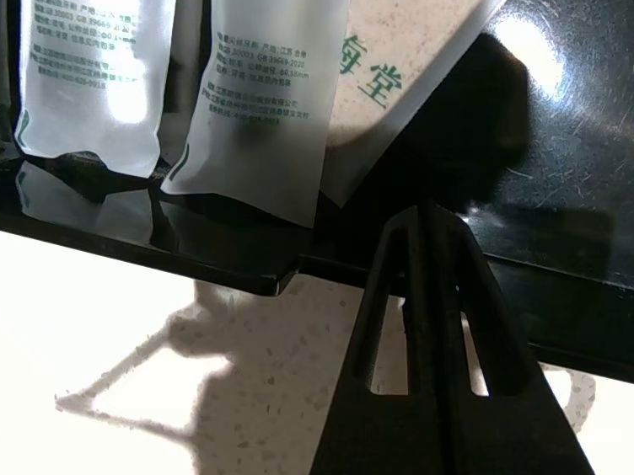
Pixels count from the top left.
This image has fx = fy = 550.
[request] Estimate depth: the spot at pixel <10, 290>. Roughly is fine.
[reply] Around 19 centimetres
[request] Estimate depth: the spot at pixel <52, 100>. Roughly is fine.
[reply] Around 13 centimetres
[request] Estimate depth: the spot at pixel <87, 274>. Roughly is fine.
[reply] Around 18 centimetres
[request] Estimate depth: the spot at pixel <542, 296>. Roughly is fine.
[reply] Around 13 centimetres
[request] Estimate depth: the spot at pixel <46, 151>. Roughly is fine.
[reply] Around 14 centimetres
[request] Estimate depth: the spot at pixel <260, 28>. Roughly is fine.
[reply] Around 12 centimetres
